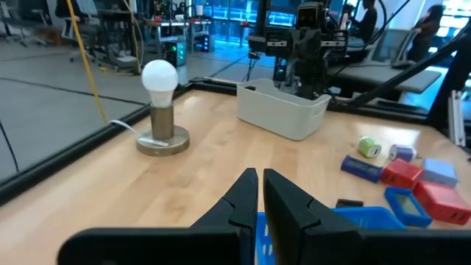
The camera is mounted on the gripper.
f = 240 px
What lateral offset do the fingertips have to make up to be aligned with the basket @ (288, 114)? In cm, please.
right 9.6
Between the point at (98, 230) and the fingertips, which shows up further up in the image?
the fingertips
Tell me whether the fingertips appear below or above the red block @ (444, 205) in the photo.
above
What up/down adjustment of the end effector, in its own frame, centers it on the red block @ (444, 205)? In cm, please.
down 14.1
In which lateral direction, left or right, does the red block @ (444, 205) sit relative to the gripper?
right
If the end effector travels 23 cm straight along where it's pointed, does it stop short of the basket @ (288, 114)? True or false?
true
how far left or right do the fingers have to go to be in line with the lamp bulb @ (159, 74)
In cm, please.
left 13.7
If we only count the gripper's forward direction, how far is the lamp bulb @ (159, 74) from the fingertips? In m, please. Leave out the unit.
0.297
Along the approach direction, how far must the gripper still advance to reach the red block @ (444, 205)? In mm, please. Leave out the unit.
171
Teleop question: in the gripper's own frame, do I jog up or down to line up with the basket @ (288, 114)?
down
